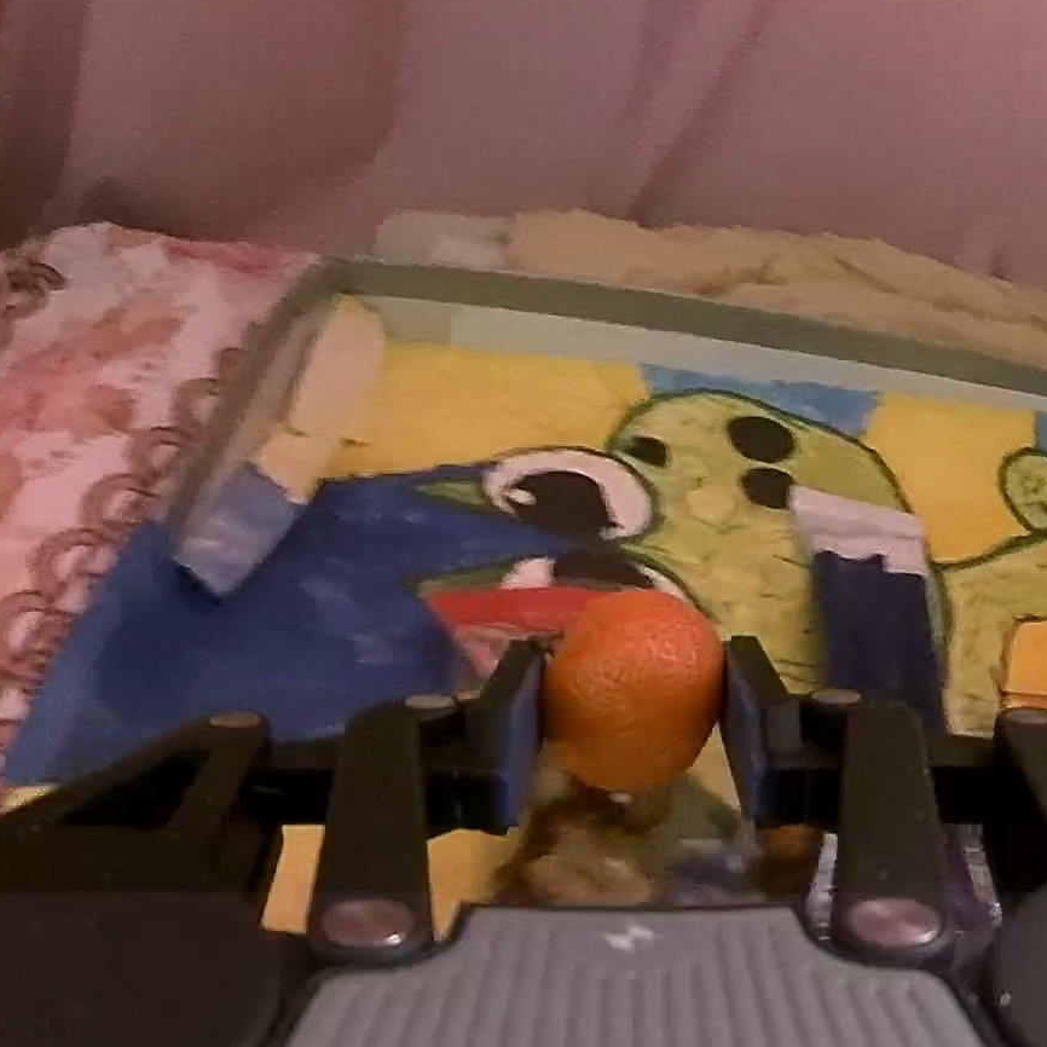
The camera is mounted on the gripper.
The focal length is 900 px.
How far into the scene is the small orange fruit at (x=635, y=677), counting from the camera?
around 136 mm

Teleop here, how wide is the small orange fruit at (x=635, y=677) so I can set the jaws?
around 28 mm

